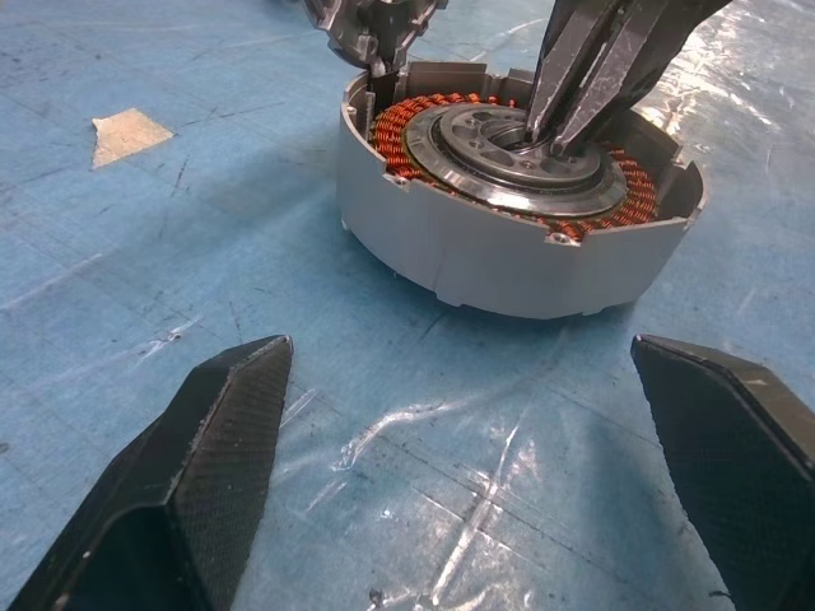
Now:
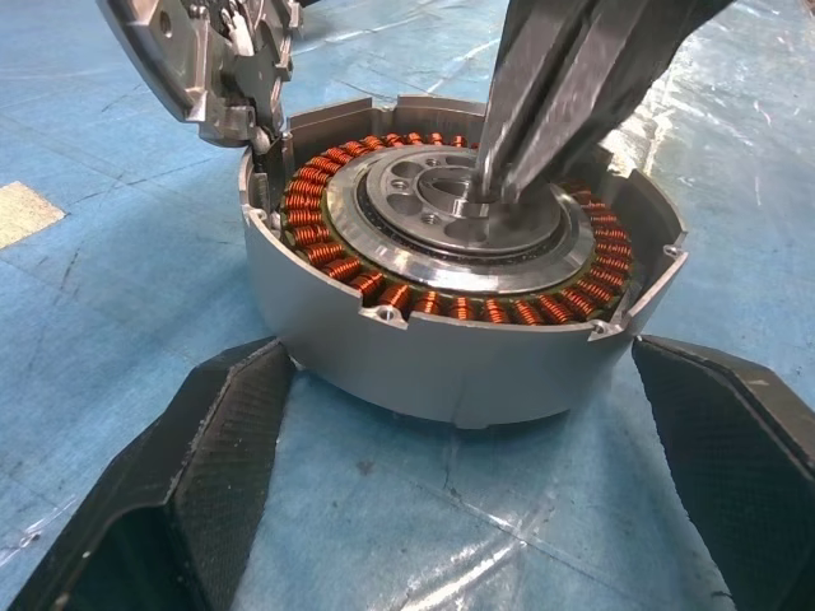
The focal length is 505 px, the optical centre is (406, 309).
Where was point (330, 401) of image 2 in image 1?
[386, 277]
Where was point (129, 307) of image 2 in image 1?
[229, 202]
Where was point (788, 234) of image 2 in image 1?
[790, 197]
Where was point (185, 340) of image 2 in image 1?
[273, 227]
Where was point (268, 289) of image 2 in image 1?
[348, 179]
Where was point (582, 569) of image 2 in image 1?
[576, 400]
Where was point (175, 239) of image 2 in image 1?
[261, 158]
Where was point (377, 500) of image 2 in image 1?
[422, 342]
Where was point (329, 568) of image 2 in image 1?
[385, 377]
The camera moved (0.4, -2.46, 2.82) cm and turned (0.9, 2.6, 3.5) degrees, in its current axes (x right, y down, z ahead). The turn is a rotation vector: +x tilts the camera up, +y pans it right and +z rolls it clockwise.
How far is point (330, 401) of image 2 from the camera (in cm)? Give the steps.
Same point in image 1: (386, 277)
Lens distortion: small
Corrected for the turn = (386, 277) rotated by (-0.9, -2.6, -3.5) degrees = (361, 287)
Disparity in y = 287 − 401 = -114 px
Pixels from centre = 287 − 309 = -22 px
Depth = (focal length × move down − pixels from centre × move ahead) / disparity = (505 × (-2.46) − (-22) × 2.82) / (-114) = (-1242.3 − (-62.04)) / (-114) = -1180.26 / (-114) = 10.4 cm
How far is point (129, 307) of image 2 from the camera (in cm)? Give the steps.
Same point in image 1: (229, 202)
Lens distortion: small
Corrected for the turn = (229, 202) rotated by (-0.9, -2.6, -3.5) degrees = (197, 220)
Disparity in y = 220 − 307 = -87 px
Pixels from centre = 220 − 309 = -89 px
Depth = (focal length × move down − pixels from centre × move ahead) / disparity = (505 × (-2.46) − (-89) × 2.82) / (-87) = (-1242.3 − (-250.98)) / (-87) = -991.32 / (-87) = 11.4 cm
